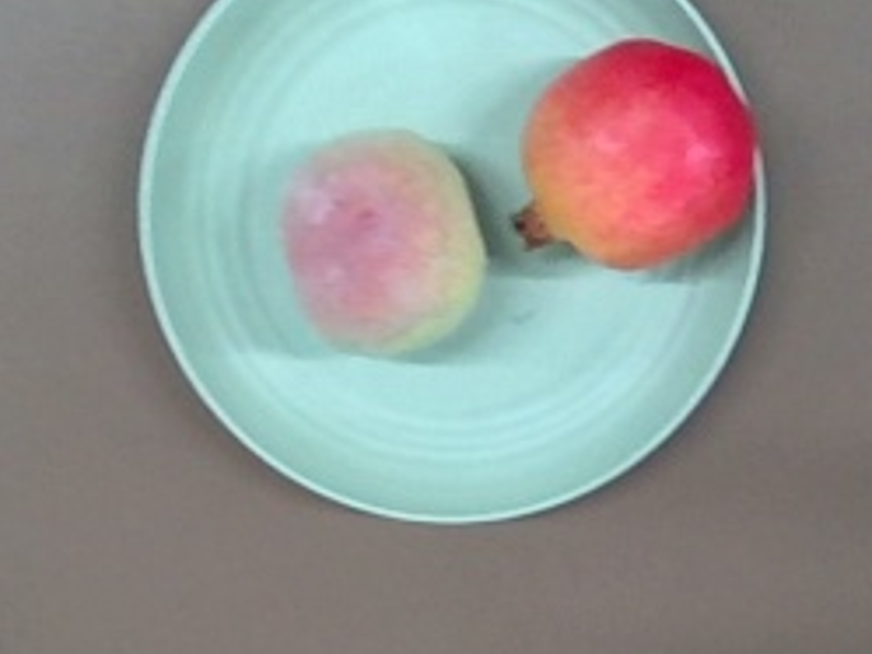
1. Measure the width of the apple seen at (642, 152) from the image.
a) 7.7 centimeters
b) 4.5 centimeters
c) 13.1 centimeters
a) 7.7 centimeters
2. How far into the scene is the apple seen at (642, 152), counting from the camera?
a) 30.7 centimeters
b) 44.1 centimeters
b) 44.1 centimeters
